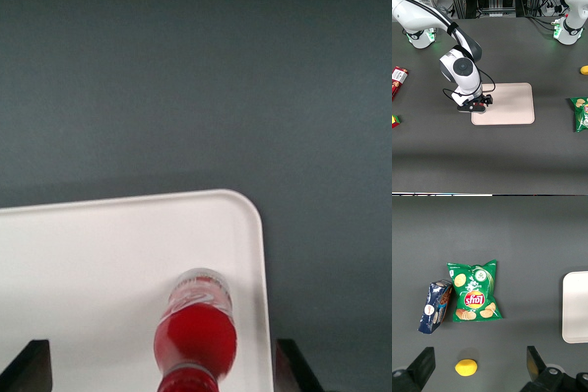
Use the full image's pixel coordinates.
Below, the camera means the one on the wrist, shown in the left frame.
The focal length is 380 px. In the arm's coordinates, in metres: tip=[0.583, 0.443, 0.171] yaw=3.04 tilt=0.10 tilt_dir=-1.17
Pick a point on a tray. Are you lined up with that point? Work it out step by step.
Tray: at (12, 285)
Where the gripper would land: (183, 267)
Error right in the picture: about -0.158 m
Error up in the picture: about -0.015 m
Picture right, in the arm's axes = (cos(yaw), sin(yaw)) = (cos(3.04), sin(3.04)) = (-0.995, 0.101)
Picture up, in the arm's axes = (-sin(yaw), cos(yaw)) = (-0.101, -0.995)
Move = error right * picture right + error up * picture up = -0.158 * (-0.995, 0.101) + (-0.015) * (-0.101, -0.995) = (0.159, -0.001) m
Target = tip + move = (0.583, 0.443) + (0.159, -0.001) = (0.742, 0.442) m
Distance to move = sqrt(0.159^2 + (-0.001)^2) = 0.159 m
Lined up (within 0.02 m)? 0.159 >= 0.02, so no
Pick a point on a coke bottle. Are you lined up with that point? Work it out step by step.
Coke bottle: at (195, 357)
Where the gripper would land: (183, 267)
Error right in the picture: about 0.013 m
Error up in the picture: about -0.022 m
Picture right, in the arm's axes = (cos(yaw), sin(yaw)) = (cos(3.04), sin(3.04)) = (-0.995, 0.101)
Picture up, in the arm's axes = (-sin(yaw), cos(yaw)) = (-0.101, -0.995)
Move = error right * picture right + error up * picture up = 0.013 * (-0.995, 0.101) + (-0.022) * (-0.101, -0.995) = (-0.011, 0.023) m
Target = tip + move = (0.583, 0.443) + (-0.011, 0.023) = (0.572, 0.466) m
Distance to move = sqrt((-0.011)^2 + 0.023^2) = 0.025 m
Lined up (within 0.02 m)? 0.025 >= 0.02, so no
